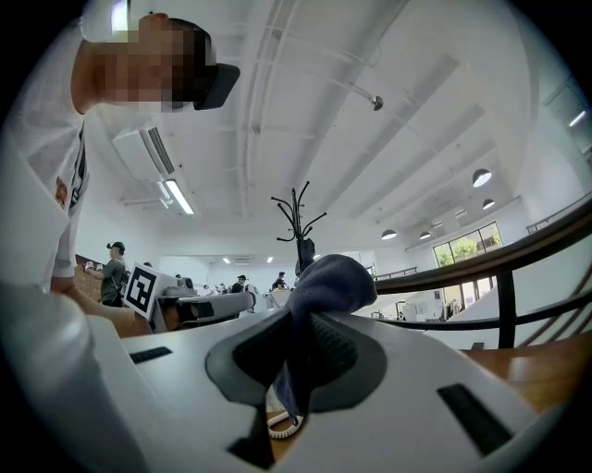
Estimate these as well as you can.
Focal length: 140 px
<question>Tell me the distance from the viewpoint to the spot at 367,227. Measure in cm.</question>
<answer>608.0 cm.</answer>
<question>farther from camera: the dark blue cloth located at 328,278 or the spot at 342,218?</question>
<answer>The spot at 342,218.</answer>
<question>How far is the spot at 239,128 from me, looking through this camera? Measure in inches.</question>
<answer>85.2 in.</answer>
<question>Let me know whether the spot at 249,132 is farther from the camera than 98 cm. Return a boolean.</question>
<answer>True</answer>
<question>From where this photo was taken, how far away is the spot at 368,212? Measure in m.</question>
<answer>5.380 m.</answer>
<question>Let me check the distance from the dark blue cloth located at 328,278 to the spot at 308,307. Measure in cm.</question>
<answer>2.8 cm.</answer>
